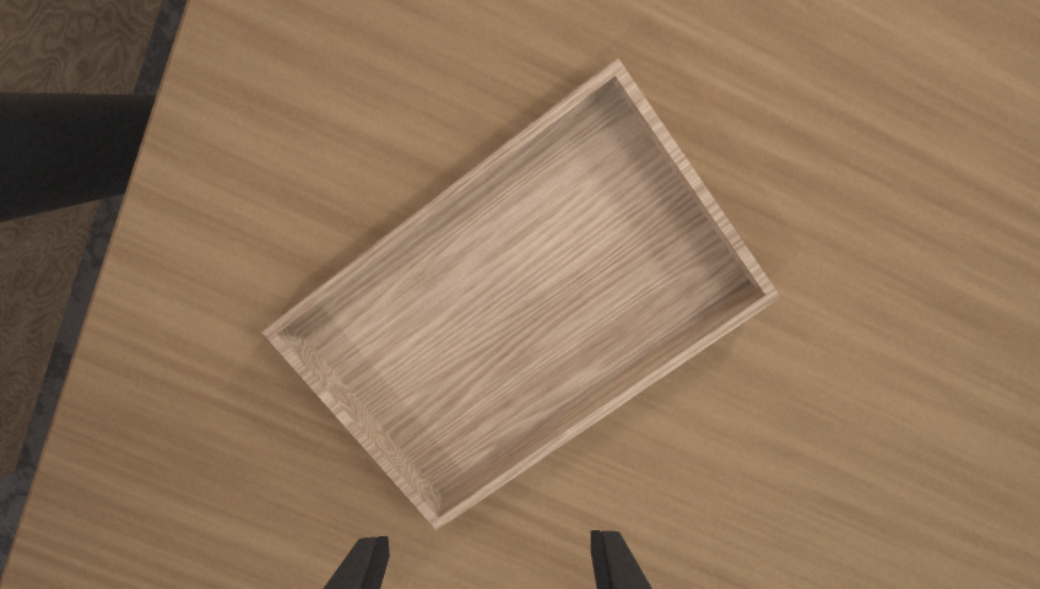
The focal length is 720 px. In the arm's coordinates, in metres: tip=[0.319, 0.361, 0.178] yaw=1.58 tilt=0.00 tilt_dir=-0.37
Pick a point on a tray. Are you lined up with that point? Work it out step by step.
Tray: at (525, 300)
Where the gripper would land: (507, 288)
Offset right in the picture: about 0.008 m
Offset up in the picture: about -0.005 m
Picture right, in the arm's axes = (cos(yaw), sin(yaw)) = (cos(1.58), sin(1.58)) = (-0.009, 1.000)
Picture up, in the arm's axes = (-sin(yaw), cos(yaw)) = (-1.000, -0.009)
Move = offset right * picture right + offset up * picture up = 0.008 * (-0.009, 1.000) + (-0.005) * (-1.000, -0.009) = (0.005, 0.008) m
New position = tip + move = (0.319, 0.361) + (0.005, 0.008) = (0.324, 0.369) m
Distance to move = sqrt(0.005^2 + 0.008^2) = 0.009 m
Lined up (within 0.02 m)? 0.009 < 0.02, so yes
